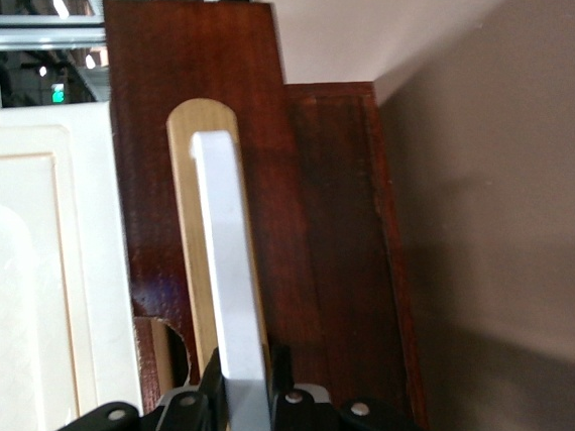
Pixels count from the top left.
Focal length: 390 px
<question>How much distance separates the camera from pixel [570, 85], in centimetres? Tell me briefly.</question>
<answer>Pixel [570, 85] sits 15.9 centimetres from the camera.</answer>
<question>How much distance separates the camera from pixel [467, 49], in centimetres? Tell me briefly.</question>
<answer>Pixel [467, 49] sits 21.1 centimetres from the camera.</answer>
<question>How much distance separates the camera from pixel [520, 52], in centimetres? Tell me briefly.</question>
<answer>Pixel [520, 52] sits 17.9 centimetres from the camera.</answer>
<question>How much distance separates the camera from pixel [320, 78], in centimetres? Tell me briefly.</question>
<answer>Pixel [320, 78] sits 42.3 centimetres from the camera.</answer>
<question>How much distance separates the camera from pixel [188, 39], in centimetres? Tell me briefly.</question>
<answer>Pixel [188, 39] sits 16.9 centimetres from the camera.</answer>
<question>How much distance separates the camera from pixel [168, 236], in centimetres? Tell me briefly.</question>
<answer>Pixel [168, 236] sits 15.7 centimetres from the camera.</answer>
